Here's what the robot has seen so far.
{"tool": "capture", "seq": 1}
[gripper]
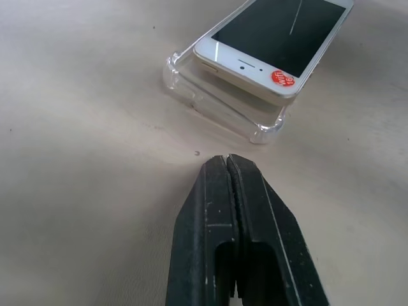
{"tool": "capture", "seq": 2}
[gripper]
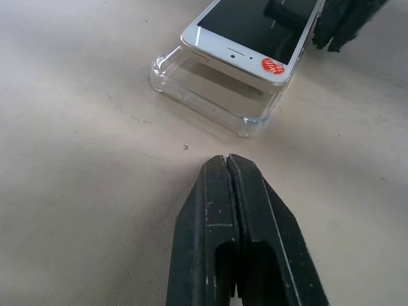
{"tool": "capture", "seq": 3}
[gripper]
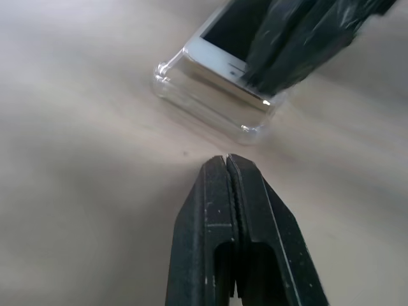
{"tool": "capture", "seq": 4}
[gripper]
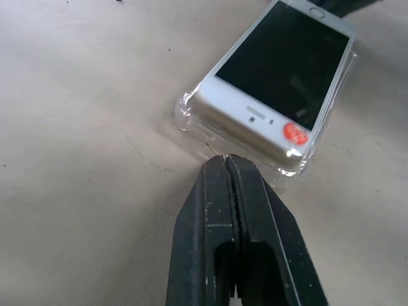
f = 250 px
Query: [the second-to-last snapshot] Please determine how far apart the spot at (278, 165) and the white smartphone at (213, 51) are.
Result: 6.5 cm
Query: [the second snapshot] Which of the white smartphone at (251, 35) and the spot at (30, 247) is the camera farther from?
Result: The white smartphone at (251, 35)
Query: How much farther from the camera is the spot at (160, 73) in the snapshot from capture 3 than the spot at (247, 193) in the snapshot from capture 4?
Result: 5.8 cm
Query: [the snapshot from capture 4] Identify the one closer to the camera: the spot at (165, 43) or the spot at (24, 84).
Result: The spot at (24, 84)
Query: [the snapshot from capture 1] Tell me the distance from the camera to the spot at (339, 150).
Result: 10.9 cm
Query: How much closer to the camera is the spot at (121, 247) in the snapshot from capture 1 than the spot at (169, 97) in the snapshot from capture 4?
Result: 3.9 cm
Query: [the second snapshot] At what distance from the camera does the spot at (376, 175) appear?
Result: 10.3 cm
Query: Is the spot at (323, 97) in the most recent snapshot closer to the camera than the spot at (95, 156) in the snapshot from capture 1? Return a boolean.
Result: False
